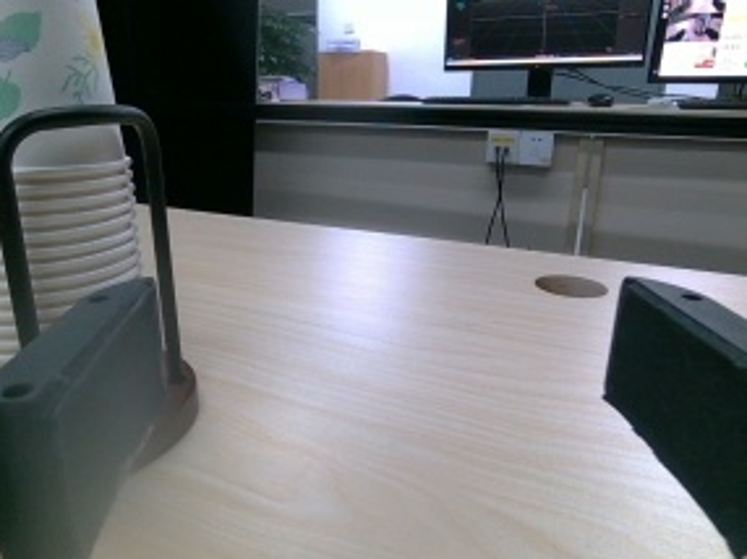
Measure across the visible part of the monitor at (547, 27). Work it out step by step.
Physical size ≈ 56.1 cm
Endpoints: (447, 27), (649, 27)
Size in the image = 649 - 447 = 202 px
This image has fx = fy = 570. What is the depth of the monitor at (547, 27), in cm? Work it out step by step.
Distance from the camera = focal length * physical size / size in the image = 570 * 56.1 / 202 = 158.3 cm
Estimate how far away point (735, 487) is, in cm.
7.1
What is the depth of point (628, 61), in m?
1.59
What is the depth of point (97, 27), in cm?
20.2
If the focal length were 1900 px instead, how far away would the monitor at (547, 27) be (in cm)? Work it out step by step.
Distance from the camera = focal length * physical size / size in the image = 1900 * 56.1 / 202 = 527.7 cm
